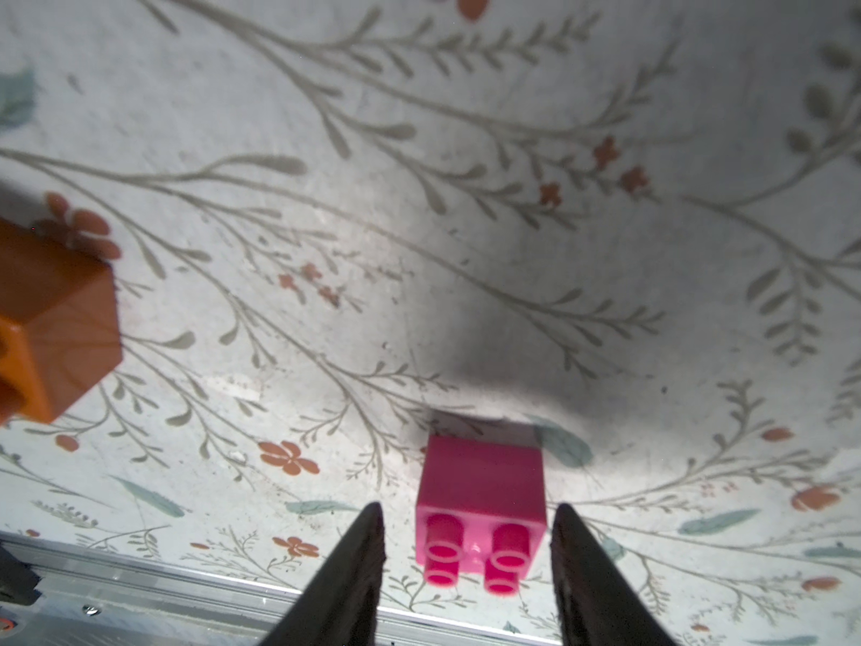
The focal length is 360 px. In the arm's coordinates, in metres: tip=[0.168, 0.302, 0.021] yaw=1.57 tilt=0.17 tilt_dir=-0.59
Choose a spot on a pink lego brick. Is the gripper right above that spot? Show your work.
Pink lego brick: at (482, 483)
Where the gripper would land: (475, 522)
Offset right in the picture ≈ 0.001 m
Offset up in the picture ≈ 0.013 m
Picture right, in the arm's axes = (cos(yaw), sin(yaw)) = (cos(1.57), sin(1.57)) = (0.001, 1.000)
Picture up, in the arm's axes = (-sin(yaw), cos(yaw)) = (-1.000, 0.001)
Move = offset right · picture right + offset up · picture up = 0.001 · (0.001, 1.000) + 0.013 · (-1.000, 0.001) = (-0.013, 0.001) m
Goal = tip + move = (0.168, 0.302) + (-0.013, 0.001) = (0.155, 0.303) m
Length of the move = √((-0.013)² + 0.001²) = 0.013 m
Lined up (within 0.02 m)? 0.013 < 0.02, so yes
